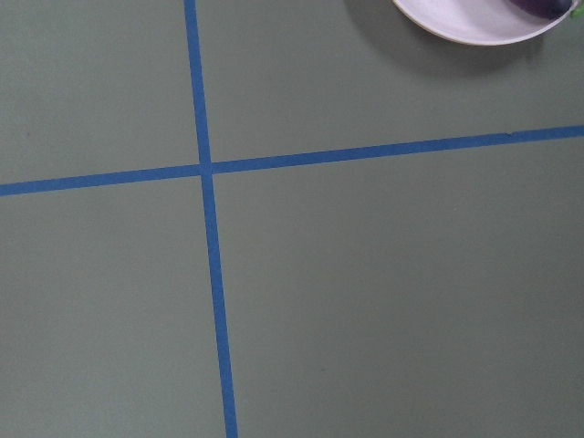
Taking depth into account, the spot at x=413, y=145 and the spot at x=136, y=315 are 0.285 m apart.
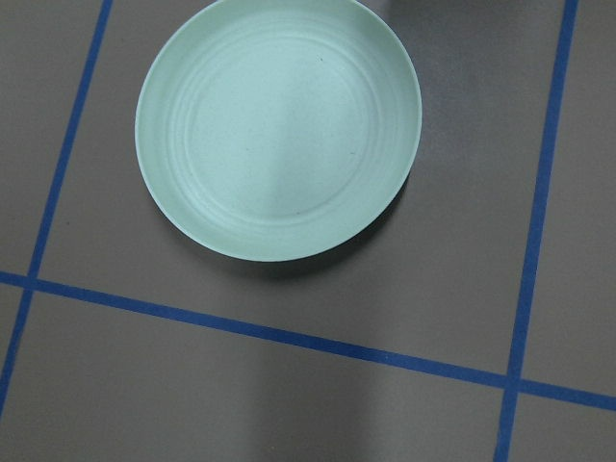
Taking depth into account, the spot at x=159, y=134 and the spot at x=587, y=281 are 0.358 m apart.
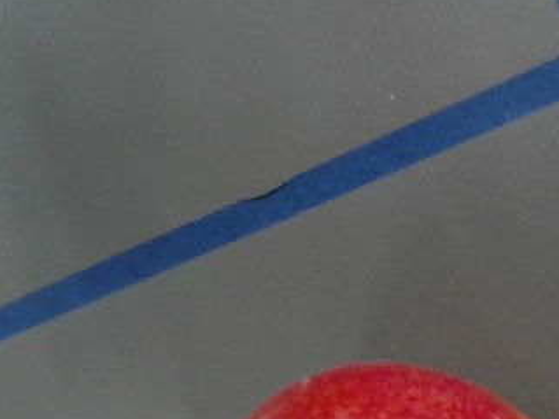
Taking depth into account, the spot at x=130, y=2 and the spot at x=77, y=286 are 0.086 m apart.
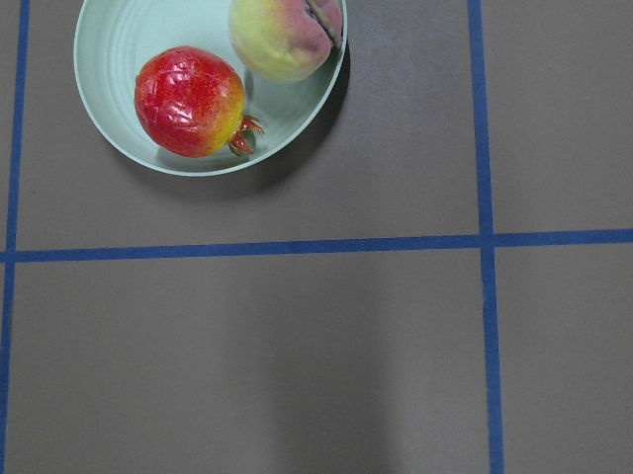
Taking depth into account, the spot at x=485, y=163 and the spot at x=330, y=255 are 0.138 m apart.
